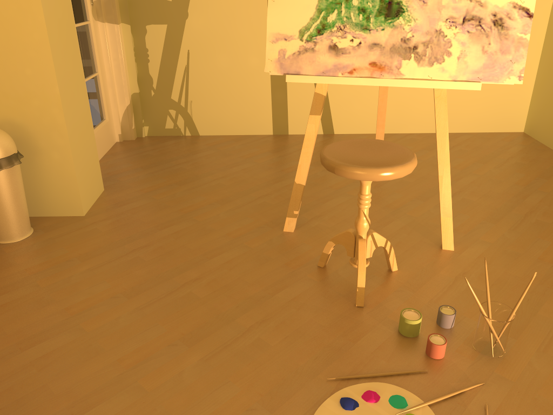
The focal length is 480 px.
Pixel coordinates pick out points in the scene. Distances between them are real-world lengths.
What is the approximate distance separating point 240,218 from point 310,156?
1.71ft

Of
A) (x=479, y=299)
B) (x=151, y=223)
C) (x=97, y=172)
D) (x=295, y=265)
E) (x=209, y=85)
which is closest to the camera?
(x=479, y=299)

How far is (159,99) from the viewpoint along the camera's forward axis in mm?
3653

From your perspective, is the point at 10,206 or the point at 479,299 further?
the point at 10,206

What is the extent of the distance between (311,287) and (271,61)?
990 millimetres

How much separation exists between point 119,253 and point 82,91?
935 mm

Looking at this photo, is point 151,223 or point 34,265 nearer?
point 34,265

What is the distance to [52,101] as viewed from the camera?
2.25 metres

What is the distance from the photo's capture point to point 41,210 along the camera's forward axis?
2.49 m

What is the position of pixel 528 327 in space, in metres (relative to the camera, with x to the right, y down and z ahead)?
(0.89, 0.42, 1.70)

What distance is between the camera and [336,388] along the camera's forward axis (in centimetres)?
145

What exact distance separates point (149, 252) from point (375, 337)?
108 cm

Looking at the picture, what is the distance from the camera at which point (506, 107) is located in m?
3.73

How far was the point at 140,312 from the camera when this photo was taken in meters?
1.79

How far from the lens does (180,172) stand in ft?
10.1

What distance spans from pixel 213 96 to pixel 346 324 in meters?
2.42

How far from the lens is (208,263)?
2.09m

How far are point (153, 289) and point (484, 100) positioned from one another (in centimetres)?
298

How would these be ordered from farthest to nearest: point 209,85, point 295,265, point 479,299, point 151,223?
point 209,85
point 151,223
point 295,265
point 479,299

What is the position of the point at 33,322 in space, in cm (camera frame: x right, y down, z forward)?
(-88, 42, 174)

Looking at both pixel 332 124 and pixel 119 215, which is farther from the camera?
pixel 332 124

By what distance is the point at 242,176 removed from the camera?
3000 millimetres

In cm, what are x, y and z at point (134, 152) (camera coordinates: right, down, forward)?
(-102, -39, 342)
